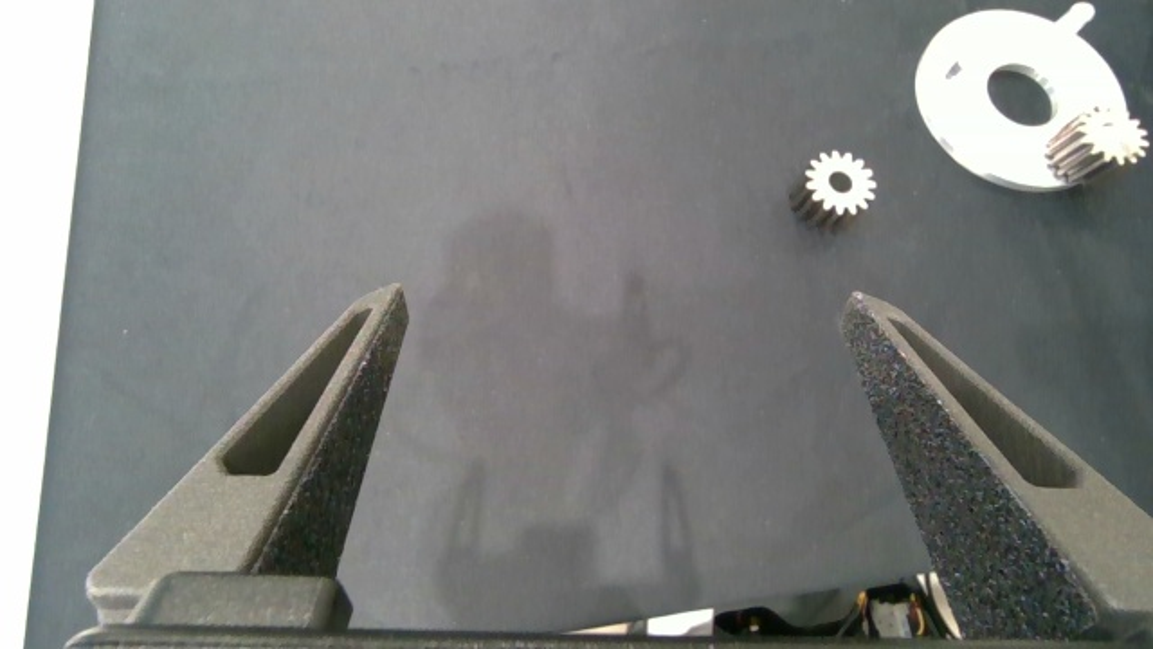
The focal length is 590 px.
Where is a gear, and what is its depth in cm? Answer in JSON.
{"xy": [831, 195], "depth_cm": 34.5}
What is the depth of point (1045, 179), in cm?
38.0
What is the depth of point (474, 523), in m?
0.309
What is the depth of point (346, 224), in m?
0.352
